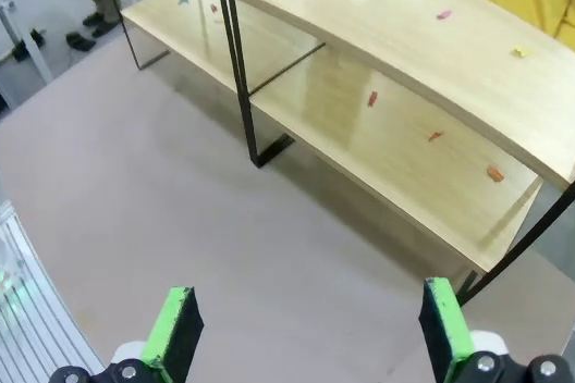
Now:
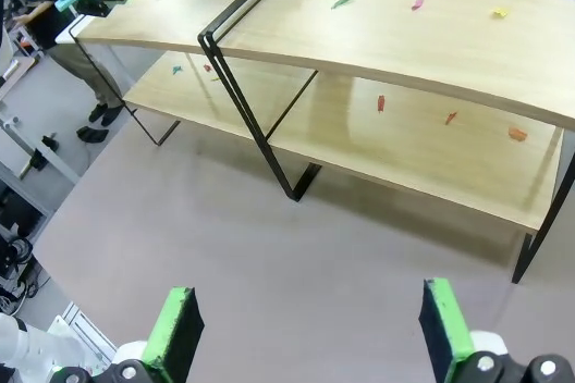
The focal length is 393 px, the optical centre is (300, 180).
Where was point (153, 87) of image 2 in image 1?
[154, 10]
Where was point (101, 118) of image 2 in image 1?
[94, 28]
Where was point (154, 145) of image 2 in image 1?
[136, 68]
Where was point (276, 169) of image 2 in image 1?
[248, 129]
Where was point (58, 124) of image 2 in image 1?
[50, 22]
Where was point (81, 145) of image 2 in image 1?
[66, 49]
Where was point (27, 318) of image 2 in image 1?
out of view
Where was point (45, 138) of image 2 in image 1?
[33, 32]
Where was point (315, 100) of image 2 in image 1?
[309, 74]
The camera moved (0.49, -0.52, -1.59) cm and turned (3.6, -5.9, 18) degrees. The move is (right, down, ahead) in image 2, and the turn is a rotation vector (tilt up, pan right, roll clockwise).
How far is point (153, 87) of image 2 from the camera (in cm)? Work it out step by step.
Match in image 1: (154, 10)
Lens distortion: too large to triangulate
Estimated depth ≈ 76.7 cm
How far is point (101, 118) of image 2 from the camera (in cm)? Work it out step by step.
Match in image 1: (94, 28)
Lens distortion: too large to triangulate
Estimated depth ≈ 245.3 cm
